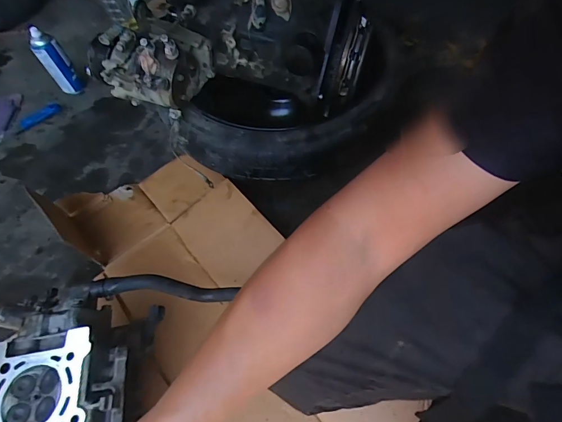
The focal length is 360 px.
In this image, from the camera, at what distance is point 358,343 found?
0.414 metres

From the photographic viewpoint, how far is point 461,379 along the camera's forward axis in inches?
14.06

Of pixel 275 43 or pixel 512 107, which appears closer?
pixel 512 107

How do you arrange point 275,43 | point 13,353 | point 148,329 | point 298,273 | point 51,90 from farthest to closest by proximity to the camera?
point 51,90, point 275,43, point 148,329, point 13,353, point 298,273

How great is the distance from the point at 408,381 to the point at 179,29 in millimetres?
757

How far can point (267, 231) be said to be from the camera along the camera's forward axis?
747mm

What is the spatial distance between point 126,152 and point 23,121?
325 millimetres

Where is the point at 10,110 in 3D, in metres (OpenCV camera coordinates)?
(-0.749, -0.284, 1.072)

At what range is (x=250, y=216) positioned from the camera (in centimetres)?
77.5

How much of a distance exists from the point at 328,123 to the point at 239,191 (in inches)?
9.63

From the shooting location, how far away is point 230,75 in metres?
0.856

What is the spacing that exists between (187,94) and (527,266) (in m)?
0.703

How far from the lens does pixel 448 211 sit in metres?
0.248

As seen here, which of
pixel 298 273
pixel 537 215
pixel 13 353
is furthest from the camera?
pixel 13 353

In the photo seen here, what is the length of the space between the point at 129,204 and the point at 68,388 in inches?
17.34

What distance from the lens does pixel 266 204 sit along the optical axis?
0.855 m

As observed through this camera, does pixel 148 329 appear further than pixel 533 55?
Yes

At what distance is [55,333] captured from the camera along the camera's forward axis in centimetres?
56.0

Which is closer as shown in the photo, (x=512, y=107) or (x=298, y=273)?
(x=512, y=107)

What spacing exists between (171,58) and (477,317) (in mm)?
669

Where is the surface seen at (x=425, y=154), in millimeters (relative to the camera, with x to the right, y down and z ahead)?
(96, -37, 232)

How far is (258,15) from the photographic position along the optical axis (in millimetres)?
758

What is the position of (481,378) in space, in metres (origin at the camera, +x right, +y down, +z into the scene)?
(0.193, 0.161, 0.344)
